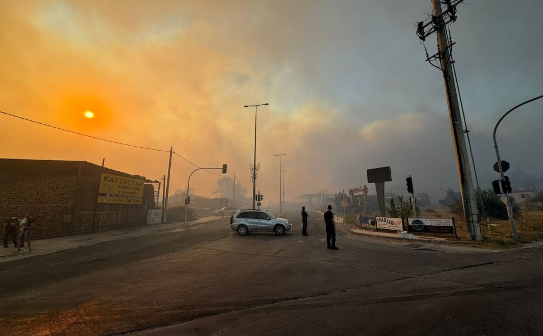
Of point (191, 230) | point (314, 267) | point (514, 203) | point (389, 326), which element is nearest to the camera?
point (389, 326)

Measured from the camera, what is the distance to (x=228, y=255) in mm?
9164

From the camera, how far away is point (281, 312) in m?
4.02

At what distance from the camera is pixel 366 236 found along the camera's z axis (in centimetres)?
1528

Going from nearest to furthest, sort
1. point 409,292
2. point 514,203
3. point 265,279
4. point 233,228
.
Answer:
1. point 409,292
2. point 265,279
3. point 233,228
4. point 514,203

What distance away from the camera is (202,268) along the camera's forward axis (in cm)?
715

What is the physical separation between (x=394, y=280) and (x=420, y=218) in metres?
11.0

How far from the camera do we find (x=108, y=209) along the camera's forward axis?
21.5 metres

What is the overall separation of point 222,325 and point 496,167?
1836 cm

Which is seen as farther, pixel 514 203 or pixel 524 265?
pixel 514 203

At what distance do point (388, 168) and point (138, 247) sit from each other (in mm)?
23745

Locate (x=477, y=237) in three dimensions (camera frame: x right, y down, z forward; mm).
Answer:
(11358, 3837, 12062)

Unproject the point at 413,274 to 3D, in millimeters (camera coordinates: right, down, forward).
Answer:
(4119, 3079, 6359)

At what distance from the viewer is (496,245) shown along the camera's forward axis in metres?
10.8

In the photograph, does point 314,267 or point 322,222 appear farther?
point 322,222

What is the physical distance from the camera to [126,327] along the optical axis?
3.55 metres

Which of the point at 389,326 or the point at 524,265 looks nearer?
the point at 389,326

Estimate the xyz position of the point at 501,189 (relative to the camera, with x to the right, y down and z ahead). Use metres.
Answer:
(13.50, 1.23, 12.84)

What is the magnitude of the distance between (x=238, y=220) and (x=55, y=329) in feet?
40.0

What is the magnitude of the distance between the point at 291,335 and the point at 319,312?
3.20 feet

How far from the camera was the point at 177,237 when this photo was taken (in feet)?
49.2

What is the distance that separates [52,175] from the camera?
1830 cm

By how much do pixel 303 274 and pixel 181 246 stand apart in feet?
25.1
